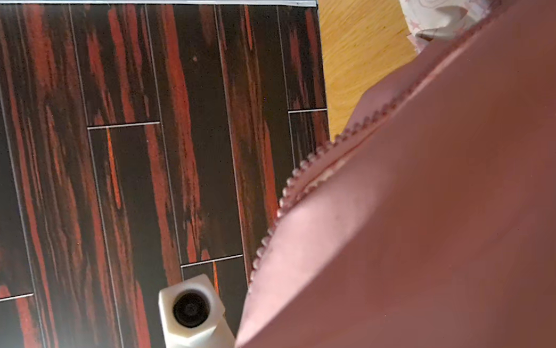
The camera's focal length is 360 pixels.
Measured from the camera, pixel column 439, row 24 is 31.4 cm away.
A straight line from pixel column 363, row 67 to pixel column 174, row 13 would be 32.3 cm long.
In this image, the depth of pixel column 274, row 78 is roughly 65.7 cm.
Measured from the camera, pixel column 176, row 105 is 59.9 cm away.
